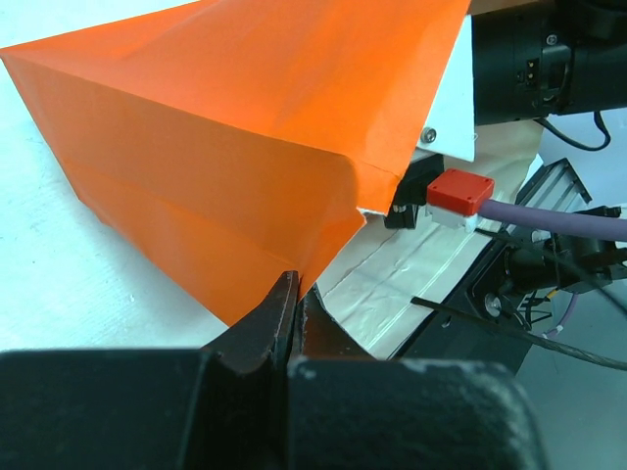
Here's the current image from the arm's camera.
Operator: If you stretched a string from pixel column 207, row 221 straight to pixel column 329, row 230, how long would it be?
A: 159 millimeters
B: 76 millimeters
Robot: B: 76 millimeters
Operator: Measure pixel column 598, row 36 to pixel column 569, row 65, straight line.
Robot: 13 millimeters
Operator: Camera distance of pixel column 569, row 65?
A: 171 millimeters
B: 322 millimeters
Robot: A: 171 millimeters
Operator: How far does the camera sit from pixel column 598, row 36?
A: 161 millimeters
B: 330 millimeters
Robot: A: 161 millimeters
Operator: What's farther from the viewpoint: pixel column 206, row 87 or pixel column 207, row 221?
A: pixel column 206, row 87
B: pixel column 207, row 221
Robot: B: pixel column 207, row 221
Operator: does the camera sit more than 170 millimeters from pixel column 316, row 98
A: No
B: Yes
Robot: A: No
